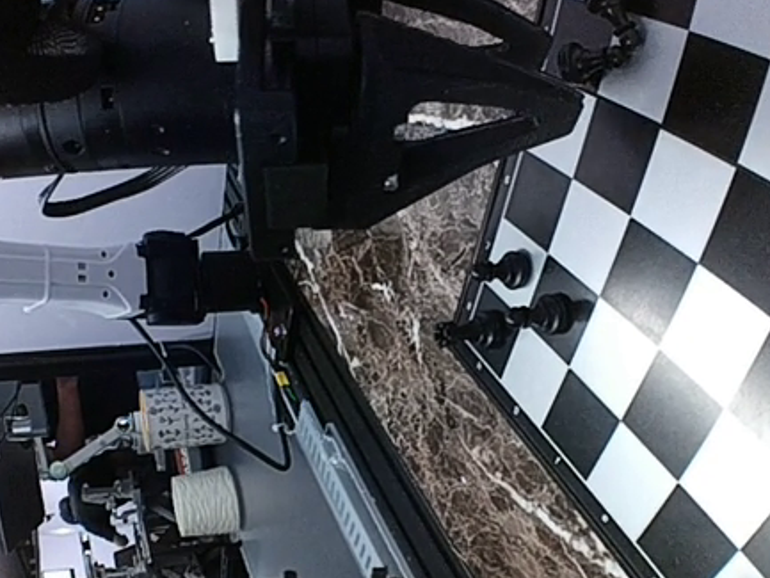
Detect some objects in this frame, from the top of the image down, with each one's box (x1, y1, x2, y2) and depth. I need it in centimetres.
1. black chess piece: [471, 249, 533, 290], 23.7 cm
2. black chess piece: [434, 293, 580, 349], 21.7 cm
3. white spool: [140, 384, 231, 450], 78.6 cm
4. white spool: [171, 466, 242, 537], 80.5 cm

